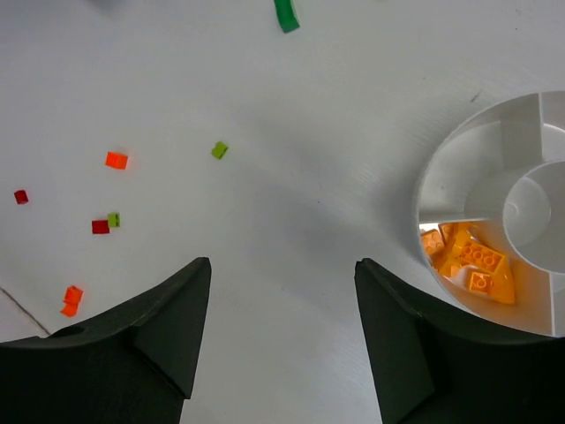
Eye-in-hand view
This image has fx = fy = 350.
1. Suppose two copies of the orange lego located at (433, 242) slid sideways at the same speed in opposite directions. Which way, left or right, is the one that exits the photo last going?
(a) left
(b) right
(a)
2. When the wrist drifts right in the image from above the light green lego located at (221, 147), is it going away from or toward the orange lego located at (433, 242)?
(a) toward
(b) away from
(a)
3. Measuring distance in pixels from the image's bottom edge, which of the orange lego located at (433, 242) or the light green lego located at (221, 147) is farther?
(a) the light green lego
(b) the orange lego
(a)
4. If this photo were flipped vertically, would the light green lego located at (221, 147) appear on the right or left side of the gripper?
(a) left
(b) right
(a)
